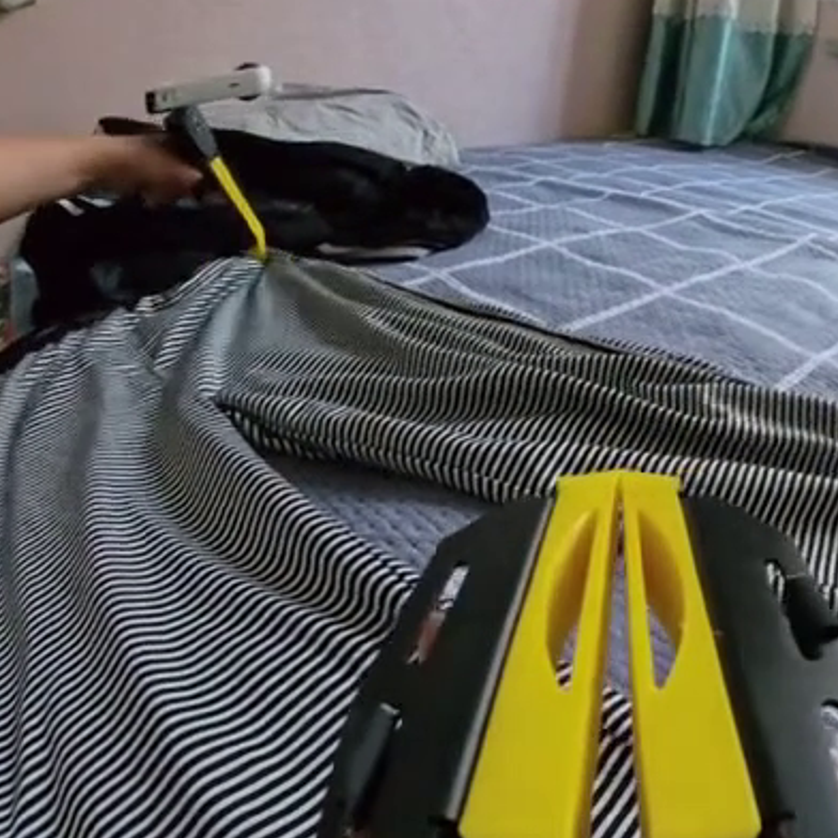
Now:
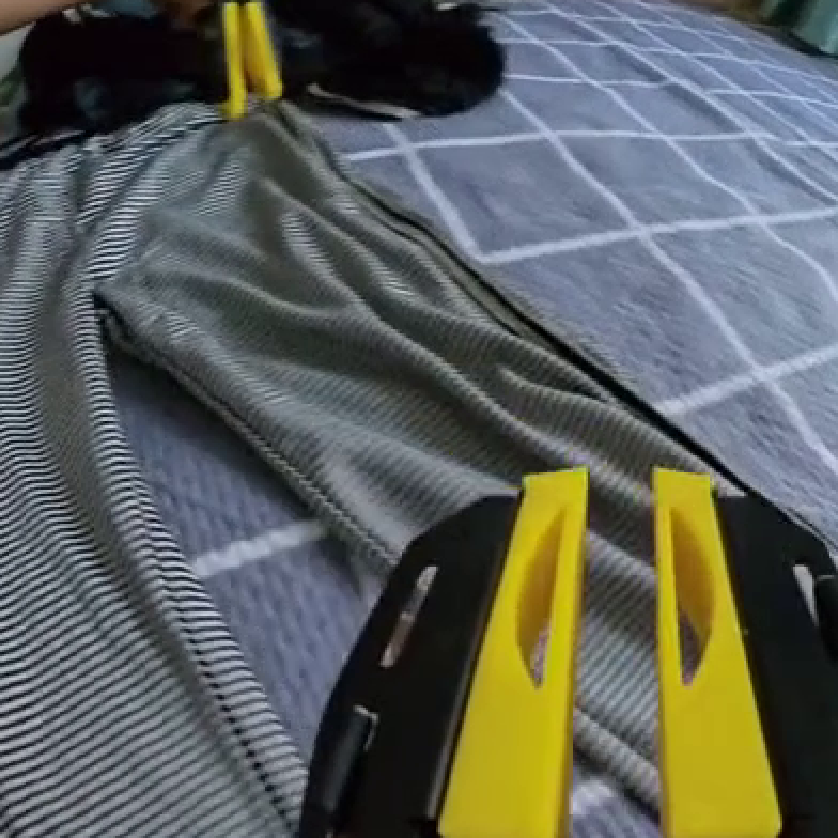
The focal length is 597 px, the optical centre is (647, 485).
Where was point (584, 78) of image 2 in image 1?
[540, 205]
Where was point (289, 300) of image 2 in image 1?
[425, 376]
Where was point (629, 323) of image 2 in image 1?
[705, 347]
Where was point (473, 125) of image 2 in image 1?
[481, 249]
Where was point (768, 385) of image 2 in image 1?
[829, 363]
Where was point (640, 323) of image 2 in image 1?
[709, 346]
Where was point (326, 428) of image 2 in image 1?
[526, 449]
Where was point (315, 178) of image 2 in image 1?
[383, 294]
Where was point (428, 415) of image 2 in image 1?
[603, 426]
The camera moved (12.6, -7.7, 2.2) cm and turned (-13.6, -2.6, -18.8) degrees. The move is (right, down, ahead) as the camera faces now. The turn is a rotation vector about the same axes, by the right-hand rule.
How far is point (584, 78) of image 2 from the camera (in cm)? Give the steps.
Same point in image 1: (540, 205)
Lens distortion: too large to triangulate
Depth by eye ~ 64.0 cm
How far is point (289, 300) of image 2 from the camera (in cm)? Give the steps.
Same point in image 1: (425, 376)
Lens distortion: too large to triangulate
Depth by eye ~ 30.1 cm
